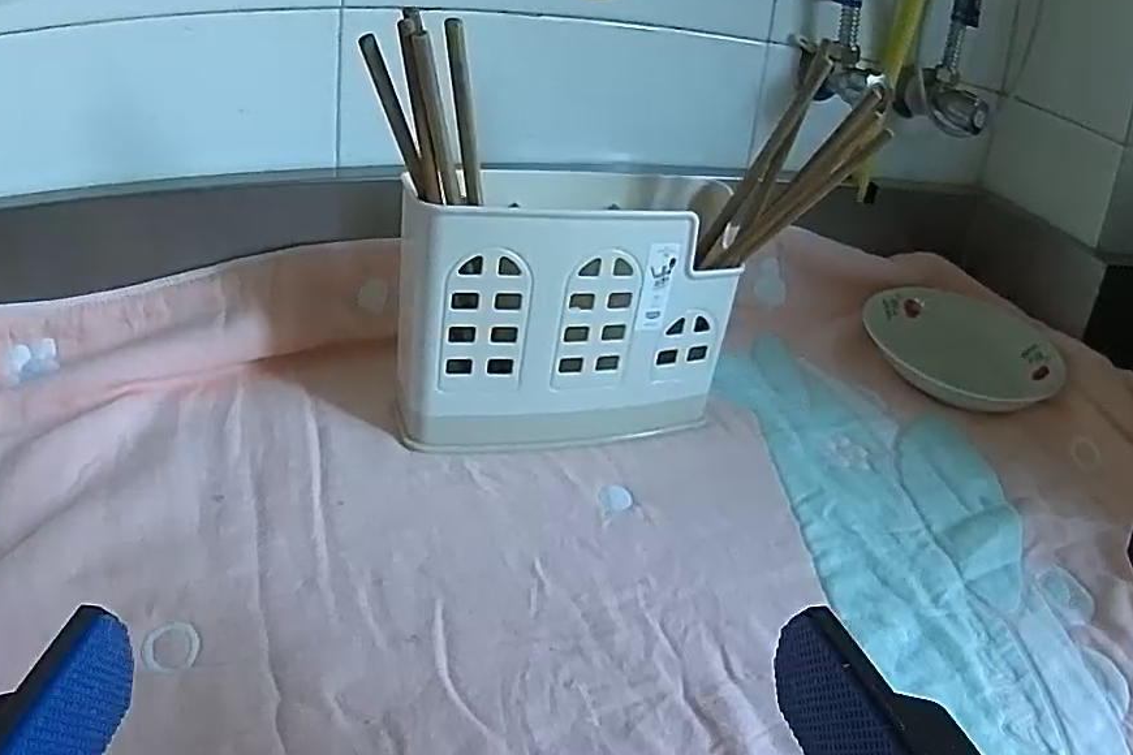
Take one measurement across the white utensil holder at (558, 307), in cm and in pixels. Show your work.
Real span ≈ 15.4 cm
Edge pixels: (569, 172), (569, 443)
Apparent span = 443 - 172 = 271 px
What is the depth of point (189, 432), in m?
0.436
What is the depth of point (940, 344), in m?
0.587
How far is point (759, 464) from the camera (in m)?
0.452
